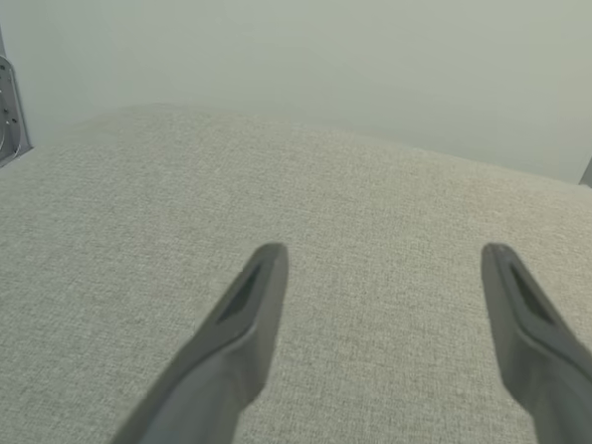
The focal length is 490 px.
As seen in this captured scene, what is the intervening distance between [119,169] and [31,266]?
112 millimetres

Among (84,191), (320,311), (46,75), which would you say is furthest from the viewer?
(46,75)

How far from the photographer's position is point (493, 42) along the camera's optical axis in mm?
657

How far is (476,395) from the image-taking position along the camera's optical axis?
228mm

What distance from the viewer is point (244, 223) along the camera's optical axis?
327 mm

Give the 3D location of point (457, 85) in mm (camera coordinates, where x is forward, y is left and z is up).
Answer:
(701, -239, 205)

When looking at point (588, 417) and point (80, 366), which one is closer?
point (588, 417)

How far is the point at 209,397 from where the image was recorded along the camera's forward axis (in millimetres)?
73

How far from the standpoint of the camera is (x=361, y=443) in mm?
208

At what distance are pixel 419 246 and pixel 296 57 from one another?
50.6cm

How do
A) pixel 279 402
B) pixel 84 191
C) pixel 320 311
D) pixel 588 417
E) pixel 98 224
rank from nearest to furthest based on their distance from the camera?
1. pixel 588 417
2. pixel 279 402
3. pixel 320 311
4. pixel 98 224
5. pixel 84 191

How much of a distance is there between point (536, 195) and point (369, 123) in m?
0.395

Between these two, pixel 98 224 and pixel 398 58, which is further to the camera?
pixel 398 58

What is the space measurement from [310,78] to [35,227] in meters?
0.524

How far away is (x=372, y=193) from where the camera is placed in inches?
14.62

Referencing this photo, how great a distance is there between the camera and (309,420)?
0.216 meters

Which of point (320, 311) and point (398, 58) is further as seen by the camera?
point (398, 58)

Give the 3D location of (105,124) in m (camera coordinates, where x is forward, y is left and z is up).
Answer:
(0.458, 0.166, 0.086)

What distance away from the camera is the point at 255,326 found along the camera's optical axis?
83mm

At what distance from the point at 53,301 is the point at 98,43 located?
654 millimetres

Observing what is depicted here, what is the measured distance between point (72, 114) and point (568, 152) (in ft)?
2.713

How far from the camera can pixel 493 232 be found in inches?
13.47

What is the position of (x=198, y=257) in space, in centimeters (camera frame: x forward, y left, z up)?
(29.7, 5.6, -2.1)
